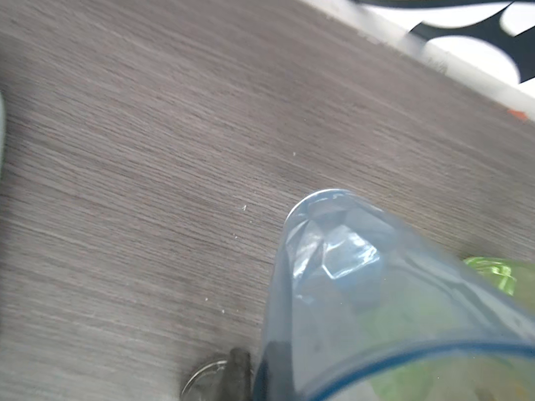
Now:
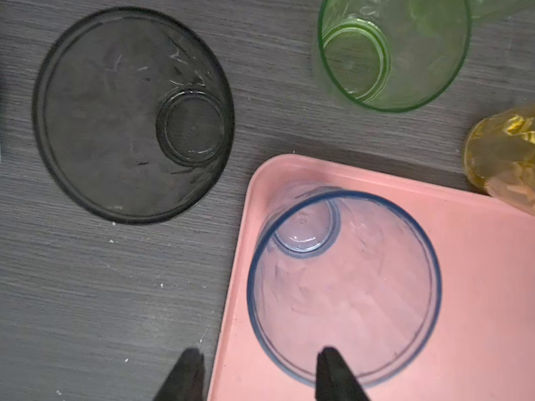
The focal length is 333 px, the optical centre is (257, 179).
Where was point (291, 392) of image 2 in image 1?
out of view
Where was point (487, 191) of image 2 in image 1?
out of view
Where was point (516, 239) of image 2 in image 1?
out of view
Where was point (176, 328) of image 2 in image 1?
out of view
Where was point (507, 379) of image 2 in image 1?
out of view
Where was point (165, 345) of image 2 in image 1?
out of view
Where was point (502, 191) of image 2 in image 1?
out of view
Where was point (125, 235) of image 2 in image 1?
out of view
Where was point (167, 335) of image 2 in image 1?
out of view
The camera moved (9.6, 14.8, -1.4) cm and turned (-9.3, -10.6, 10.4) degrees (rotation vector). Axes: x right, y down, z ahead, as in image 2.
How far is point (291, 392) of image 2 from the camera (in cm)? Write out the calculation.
Same point in image 1: out of view, so can't triangulate
Depth by eye ~ 29.8 cm
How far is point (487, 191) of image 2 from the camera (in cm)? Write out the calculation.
Same point in image 1: out of view, so can't triangulate
Depth by eye ~ 27.0 cm
